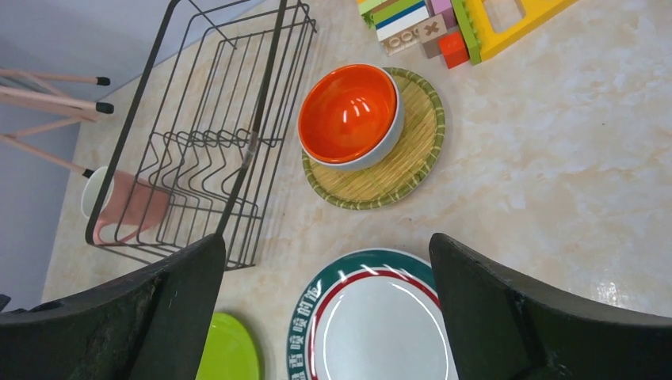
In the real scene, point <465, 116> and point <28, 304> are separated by 926 mm, point to point.
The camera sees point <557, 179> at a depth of 312 mm.
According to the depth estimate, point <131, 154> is 686 mm from the camera.
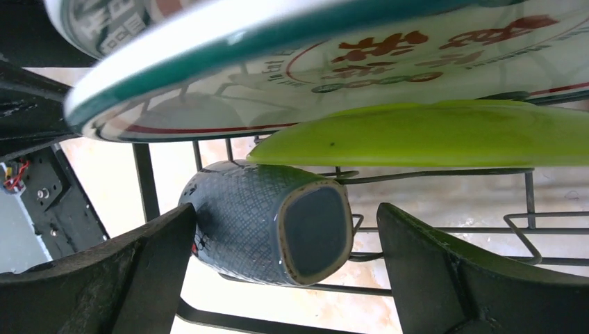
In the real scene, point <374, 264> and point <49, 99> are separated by 222 mm, point to point.
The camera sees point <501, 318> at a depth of 62 mm.
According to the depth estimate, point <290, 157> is 107 mm from the camera.
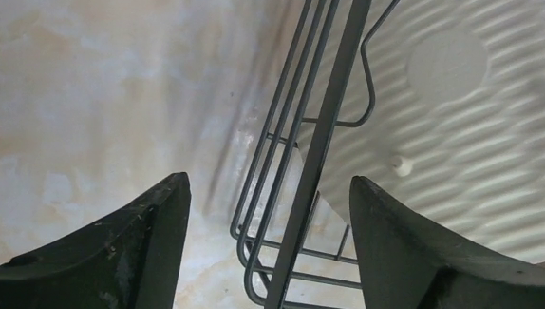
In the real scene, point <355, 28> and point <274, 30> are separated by 115 mm, point to point.
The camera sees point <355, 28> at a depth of 143 mm.
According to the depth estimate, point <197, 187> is 245 mm from the camera.
